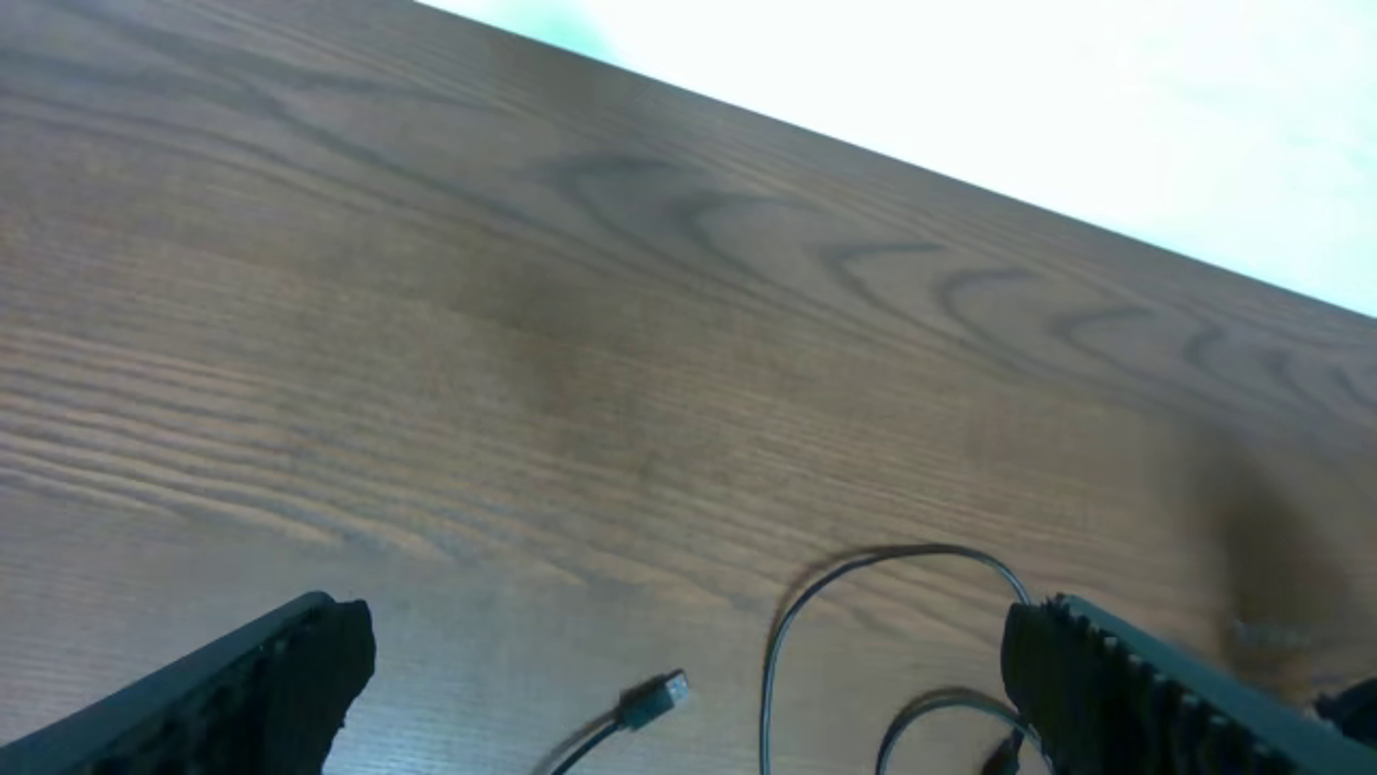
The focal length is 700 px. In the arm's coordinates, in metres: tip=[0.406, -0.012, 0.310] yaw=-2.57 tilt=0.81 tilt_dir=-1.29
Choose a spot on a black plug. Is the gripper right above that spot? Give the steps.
Black plug: at (655, 696)
Going straight down, the gripper lands at: (522, 616)
Gap right in the picture: about 0.076 m
Gap up in the picture: about -0.041 m
Picture right, in the arm's axes = (cos(yaw), sin(yaw)) = (cos(-2.57), sin(-2.57)) = (-0.841, -0.541)
Picture up, in the arm's axes = (-sin(yaw), cos(yaw)) = (0.541, -0.841)
Move = gap right * picture right + gap up * picture up = 0.076 * (-0.841, -0.541) + (-0.041) * (0.541, -0.841) = (-0.086, -0.007) m
Target = tip + move = (0.406, -0.012) + (-0.086, -0.007) = (0.320, -0.019) m
Length of the move = sqrt((-0.086)^2 + (-0.007)^2) = 0.086 m
Lined up (within 0.02 m)? 0.086 >= 0.02, so no
